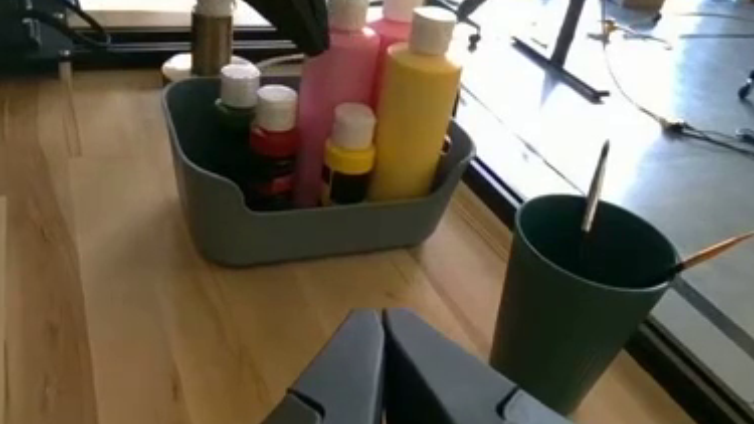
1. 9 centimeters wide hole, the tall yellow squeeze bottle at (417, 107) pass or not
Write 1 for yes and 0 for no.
1
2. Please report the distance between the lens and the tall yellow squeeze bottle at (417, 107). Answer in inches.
16.5 inches or so.
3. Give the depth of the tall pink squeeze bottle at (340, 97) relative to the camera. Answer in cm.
43.6 centimeters, roughly.
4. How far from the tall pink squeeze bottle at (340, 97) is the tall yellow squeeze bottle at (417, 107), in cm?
Straight line: 5.3 centimeters.
